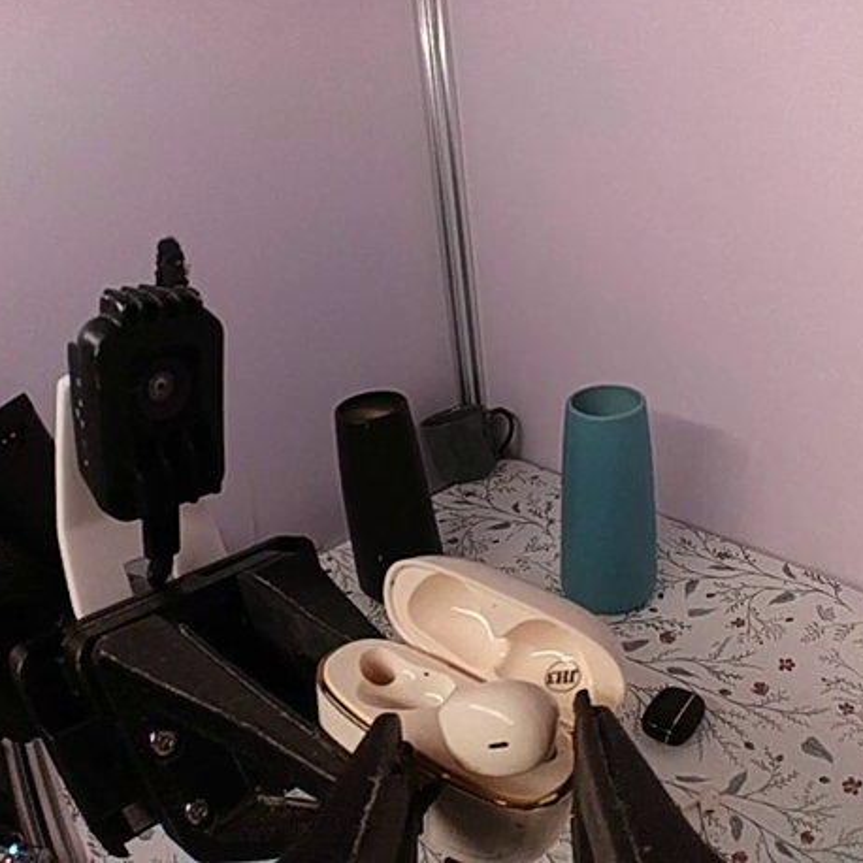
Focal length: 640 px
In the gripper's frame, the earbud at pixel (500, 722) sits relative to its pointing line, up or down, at 1.0 cm up.
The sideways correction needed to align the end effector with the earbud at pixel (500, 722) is 0.1 cm right.
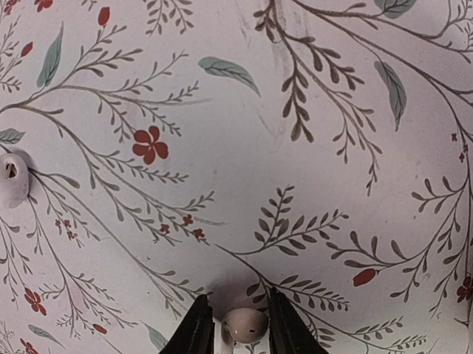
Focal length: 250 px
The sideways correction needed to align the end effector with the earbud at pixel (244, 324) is 0.1 cm right.
